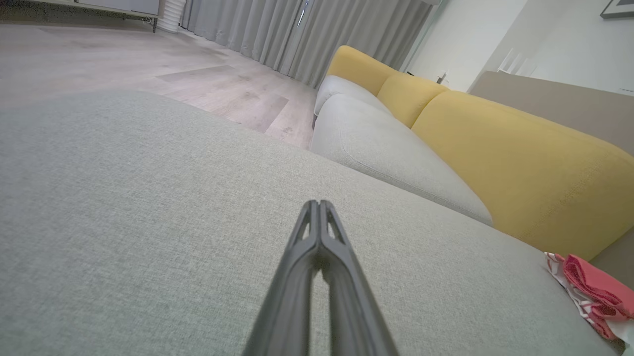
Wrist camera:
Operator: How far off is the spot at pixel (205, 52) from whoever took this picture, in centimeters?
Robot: ~248.3 cm
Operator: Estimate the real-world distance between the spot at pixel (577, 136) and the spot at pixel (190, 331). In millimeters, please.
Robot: ~1043 mm
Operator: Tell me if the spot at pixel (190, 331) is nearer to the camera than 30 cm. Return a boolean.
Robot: true
